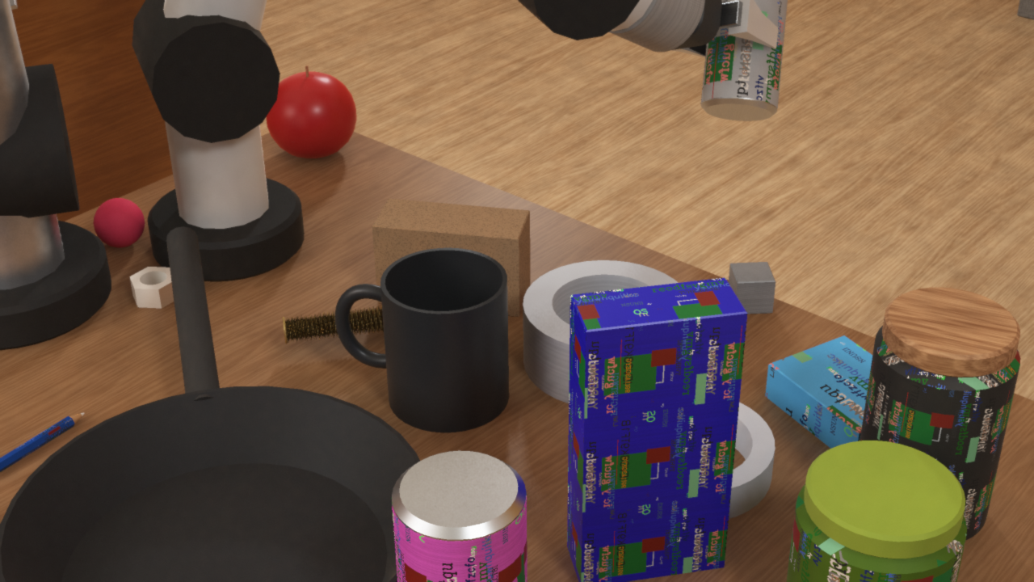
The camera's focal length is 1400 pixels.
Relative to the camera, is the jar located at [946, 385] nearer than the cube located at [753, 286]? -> yes
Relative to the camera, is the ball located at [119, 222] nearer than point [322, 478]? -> no
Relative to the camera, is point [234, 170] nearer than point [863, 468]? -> no
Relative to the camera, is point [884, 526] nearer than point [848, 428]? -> yes
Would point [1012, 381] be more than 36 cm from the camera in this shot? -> yes
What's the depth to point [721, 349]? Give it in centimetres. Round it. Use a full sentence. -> The distance from the camera to point [721, 349] is 73 cm.
